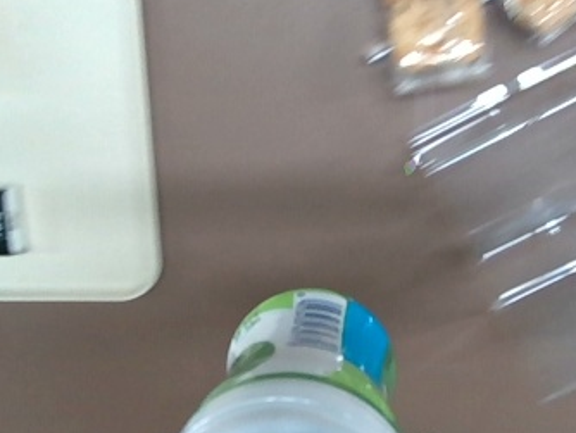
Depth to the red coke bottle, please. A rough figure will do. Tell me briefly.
I can't answer that: there isn't a red coke bottle in the photo.

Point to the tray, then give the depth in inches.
x=38, y=111, 21 in

